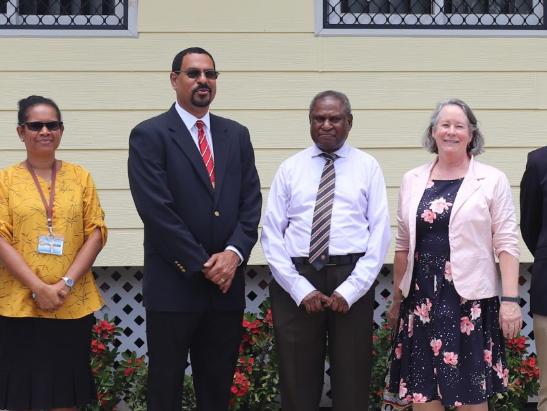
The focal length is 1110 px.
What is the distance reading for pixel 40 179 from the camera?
5090 millimetres

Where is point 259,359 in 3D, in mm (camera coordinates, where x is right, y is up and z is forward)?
(-78, -920, 6695)

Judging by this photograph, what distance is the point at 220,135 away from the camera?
5.22 meters

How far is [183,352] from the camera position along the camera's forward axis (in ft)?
16.9

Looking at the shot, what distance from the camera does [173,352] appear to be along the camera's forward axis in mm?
5121

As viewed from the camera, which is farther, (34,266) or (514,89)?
(514,89)

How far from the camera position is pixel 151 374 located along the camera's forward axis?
16.9 feet

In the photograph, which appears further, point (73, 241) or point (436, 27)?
point (436, 27)

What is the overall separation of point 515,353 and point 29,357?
2.97 m

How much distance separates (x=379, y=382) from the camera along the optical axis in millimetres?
6521

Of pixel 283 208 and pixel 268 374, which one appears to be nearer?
pixel 283 208

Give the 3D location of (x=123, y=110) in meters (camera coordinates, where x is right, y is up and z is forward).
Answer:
(-0.93, 0.59, 7.02)

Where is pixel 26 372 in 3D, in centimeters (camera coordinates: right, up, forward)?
(-107, -73, 500)

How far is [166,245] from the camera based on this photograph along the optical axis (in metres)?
5.02

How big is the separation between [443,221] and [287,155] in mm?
2008

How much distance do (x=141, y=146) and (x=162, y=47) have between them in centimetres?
205

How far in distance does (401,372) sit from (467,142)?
1.13 m

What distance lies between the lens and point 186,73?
5.15 m

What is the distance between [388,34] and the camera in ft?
22.8

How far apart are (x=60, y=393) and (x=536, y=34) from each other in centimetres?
373

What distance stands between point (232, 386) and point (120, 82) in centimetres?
215
